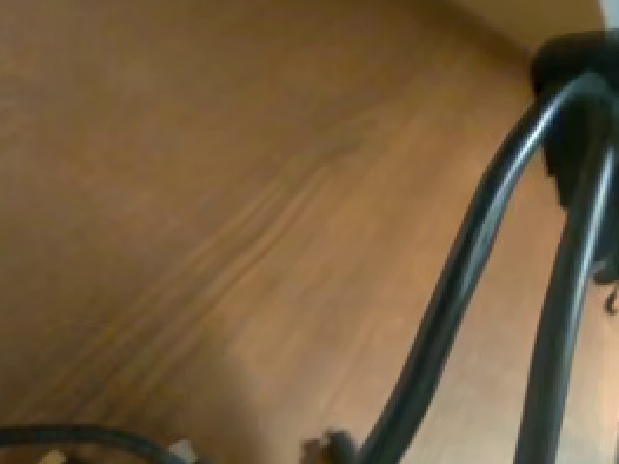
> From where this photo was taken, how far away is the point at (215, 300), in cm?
40.0 cm
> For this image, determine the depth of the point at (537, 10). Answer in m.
0.879 m
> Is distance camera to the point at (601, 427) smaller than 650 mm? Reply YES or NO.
YES
